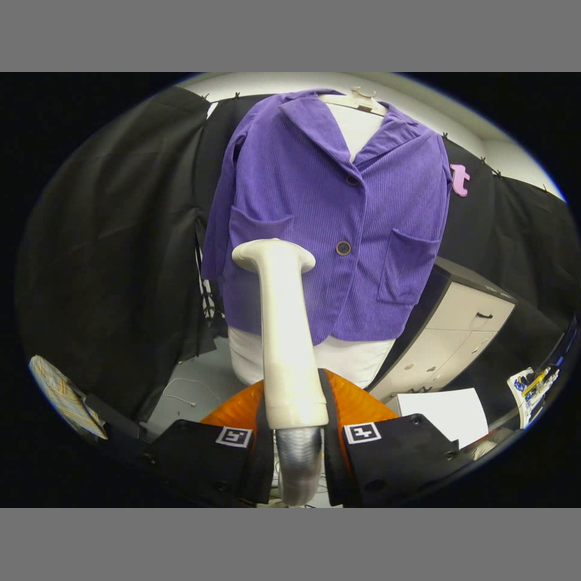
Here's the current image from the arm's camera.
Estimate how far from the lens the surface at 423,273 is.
30.3 centimeters.
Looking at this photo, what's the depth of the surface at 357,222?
26.8 centimeters.
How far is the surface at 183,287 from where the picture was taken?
107.5 centimeters.
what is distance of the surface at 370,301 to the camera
32.0 centimeters.
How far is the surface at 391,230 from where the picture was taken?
28.2 centimeters.
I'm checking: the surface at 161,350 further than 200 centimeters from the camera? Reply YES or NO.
NO.
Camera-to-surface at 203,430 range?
5.8 centimeters.
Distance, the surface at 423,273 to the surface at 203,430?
38.6 centimeters.
